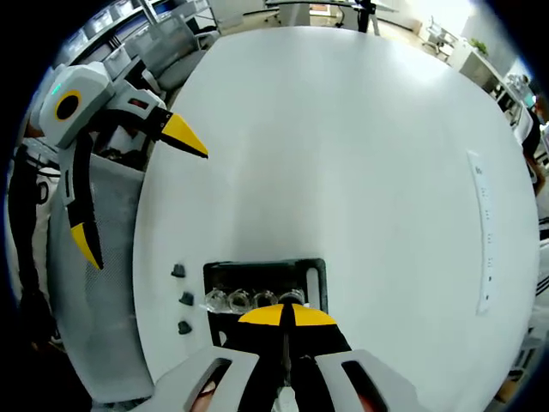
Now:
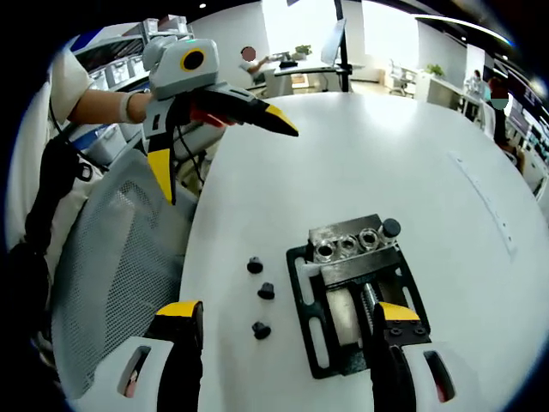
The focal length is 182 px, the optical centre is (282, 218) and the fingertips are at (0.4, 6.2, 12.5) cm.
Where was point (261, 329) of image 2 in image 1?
[183, 327]
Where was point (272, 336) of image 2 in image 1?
[191, 333]
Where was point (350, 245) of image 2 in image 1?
[241, 304]
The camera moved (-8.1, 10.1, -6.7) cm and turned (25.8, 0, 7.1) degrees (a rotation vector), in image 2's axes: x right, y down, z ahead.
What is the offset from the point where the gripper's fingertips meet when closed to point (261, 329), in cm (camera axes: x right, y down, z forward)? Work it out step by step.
Match in image 1: (183, 327)
Lens distortion: too large to triangulate
Depth ~ 15.7 cm
Right of the camera ~ -2.1 cm
Down from the camera ~ 11.1 cm
Offset = (right, down, depth) - fingertips = (-2.1, 11.1, 15.7) - (0.4, 6.2, 12.5) = (-2.5, 4.9, 3.2) cm
Between the fingers? no
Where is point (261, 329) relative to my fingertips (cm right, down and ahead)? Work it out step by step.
Match in image 1: (183, 327)
Lens distortion: too large to triangulate
Depth ~ 15.7 cm
Right of the camera ~ -2.2 cm
Down from the camera ~ 11.1 cm
Offset = (right, down, depth) - fingertips = (-2.2, 11.1, 15.7) - (0.4, 6.2, 12.5) = (-2.6, 4.9, 3.2) cm
Between the fingers? no
